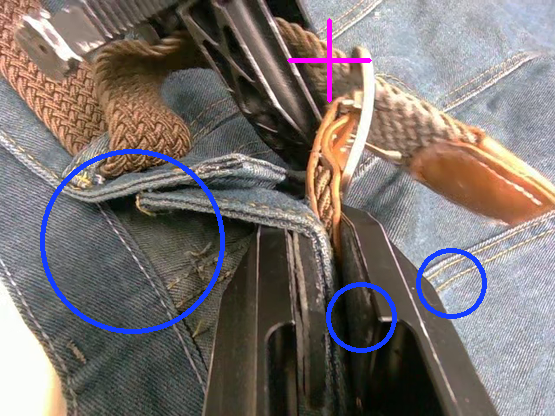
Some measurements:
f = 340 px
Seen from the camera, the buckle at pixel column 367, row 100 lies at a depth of 8.2 centimetres.
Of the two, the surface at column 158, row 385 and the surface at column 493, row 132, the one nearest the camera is the surface at column 158, row 385.
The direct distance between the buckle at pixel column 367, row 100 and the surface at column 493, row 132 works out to 10.9 centimetres.
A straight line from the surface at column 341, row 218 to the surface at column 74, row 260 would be 7.7 centimetres long.
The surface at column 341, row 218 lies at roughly 7.8 centimetres from the camera.
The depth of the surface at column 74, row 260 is 9.8 centimetres.
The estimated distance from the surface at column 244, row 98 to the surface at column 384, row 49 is 11.4 centimetres.
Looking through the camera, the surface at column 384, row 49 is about 17.3 centimetres away.
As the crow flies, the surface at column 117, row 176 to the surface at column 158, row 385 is 6.0 centimetres.
